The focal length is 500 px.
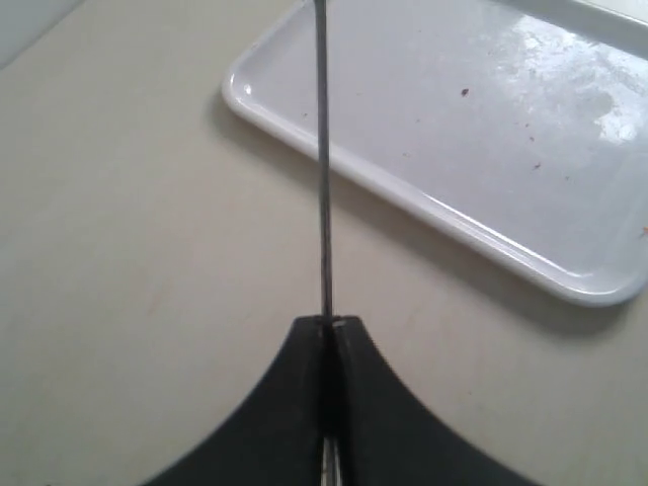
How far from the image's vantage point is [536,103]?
293mm

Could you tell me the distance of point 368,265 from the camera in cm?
25.4

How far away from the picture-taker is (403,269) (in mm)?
251

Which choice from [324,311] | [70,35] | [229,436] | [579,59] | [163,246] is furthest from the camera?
[70,35]

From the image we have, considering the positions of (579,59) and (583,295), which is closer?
(583,295)

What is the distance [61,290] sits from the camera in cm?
26.2

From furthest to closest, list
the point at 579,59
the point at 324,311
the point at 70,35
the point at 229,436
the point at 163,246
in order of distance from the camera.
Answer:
1. the point at 70,35
2. the point at 579,59
3. the point at 163,246
4. the point at 324,311
5. the point at 229,436

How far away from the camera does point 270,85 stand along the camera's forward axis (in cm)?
31.9

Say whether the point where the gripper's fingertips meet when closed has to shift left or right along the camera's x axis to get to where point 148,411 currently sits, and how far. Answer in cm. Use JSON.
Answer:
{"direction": "left", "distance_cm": 8.1}

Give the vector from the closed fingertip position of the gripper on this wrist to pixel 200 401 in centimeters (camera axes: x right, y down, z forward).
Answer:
(-5.7, 5.1, 10.9)

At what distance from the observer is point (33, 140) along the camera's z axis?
12.37 inches

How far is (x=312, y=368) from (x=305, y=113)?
0.765 ft

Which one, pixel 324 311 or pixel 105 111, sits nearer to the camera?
pixel 324 311

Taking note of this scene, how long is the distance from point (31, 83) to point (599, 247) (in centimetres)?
36.0

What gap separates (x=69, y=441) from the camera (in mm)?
225

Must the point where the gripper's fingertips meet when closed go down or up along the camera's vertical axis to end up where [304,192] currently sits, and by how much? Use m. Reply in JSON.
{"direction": "up", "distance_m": 0.047}

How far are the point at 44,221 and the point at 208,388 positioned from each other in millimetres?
140

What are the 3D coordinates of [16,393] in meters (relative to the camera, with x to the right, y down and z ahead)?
(-0.144, 0.082, 0.238)

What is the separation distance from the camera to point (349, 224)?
0.266 m

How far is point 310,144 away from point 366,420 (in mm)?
226

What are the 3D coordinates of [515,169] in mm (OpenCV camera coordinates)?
(105, -28, 272)

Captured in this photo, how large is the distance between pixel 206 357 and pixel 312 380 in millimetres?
165

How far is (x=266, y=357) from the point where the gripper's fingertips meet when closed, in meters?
0.124

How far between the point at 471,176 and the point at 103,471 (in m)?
0.227

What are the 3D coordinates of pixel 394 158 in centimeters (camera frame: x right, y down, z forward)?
(4.1, -3.5, 28.3)

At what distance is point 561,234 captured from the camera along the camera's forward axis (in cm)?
25.2

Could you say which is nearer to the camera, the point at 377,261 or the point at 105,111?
the point at 377,261
